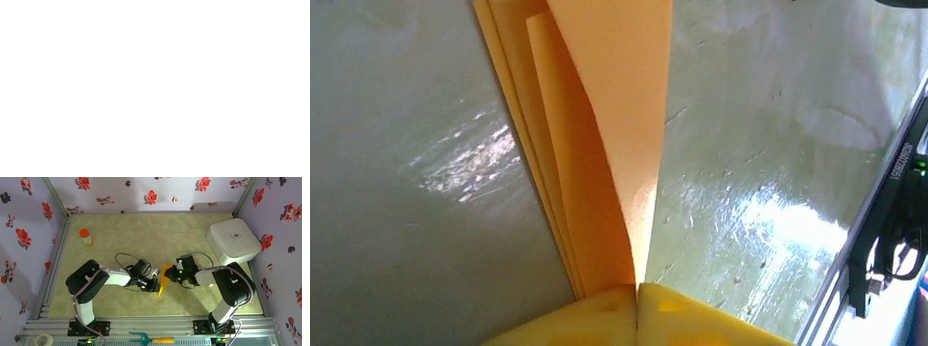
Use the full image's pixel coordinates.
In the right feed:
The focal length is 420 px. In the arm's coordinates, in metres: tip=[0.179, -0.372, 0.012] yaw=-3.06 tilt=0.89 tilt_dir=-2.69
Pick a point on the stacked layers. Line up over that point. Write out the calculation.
Stacked layers: pixel (600, 53)
Where the gripper would land: (637, 280)
Gap right in the picture ~ -0.011 m
Gap up in the picture ~ 0.050 m
Picture right, in the arm's axes = (cos(yaw), sin(yaw)) = (cos(-3.06), sin(-3.06)) = (-0.997, -0.082)
Picture up, in the arm's axes = (-sin(yaw), cos(yaw)) = (0.082, -0.997)
Move = gap right * picture right + gap up * picture up = -0.011 * (-0.997, -0.082) + 0.050 * (0.082, -0.997) = (0.015, -0.049) m
Goal = tip + move = (0.179, -0.372) + (0.015, -0.049) = (0.194, -0.421) m
Length of the move = sqrt(0.015**2 + (-0.049)**2) = 0.051 m
Lined up before the move (within 0.02 m)? 0.051 >= 0.02, so no
